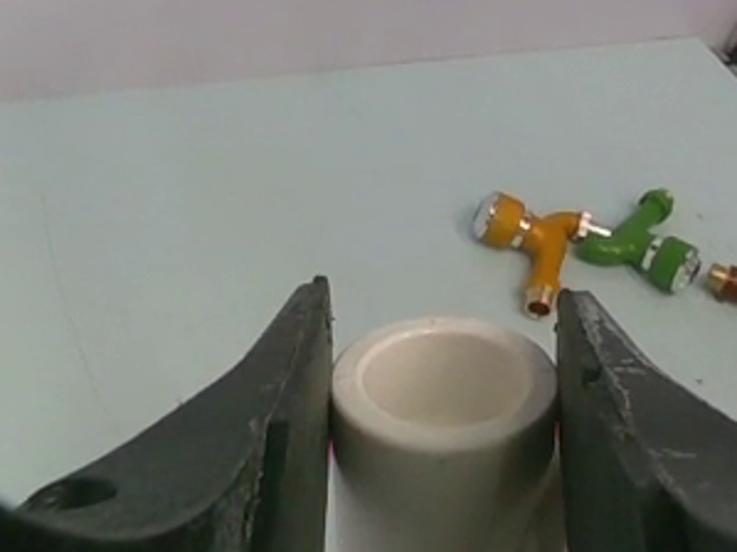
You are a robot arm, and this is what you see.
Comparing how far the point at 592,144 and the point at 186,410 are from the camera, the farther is the point at 592,144.
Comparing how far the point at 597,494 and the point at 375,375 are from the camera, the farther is the point at 375,375.
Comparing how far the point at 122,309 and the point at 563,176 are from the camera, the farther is the point at 563,176.
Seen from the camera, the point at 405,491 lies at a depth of fourteen centimetres.
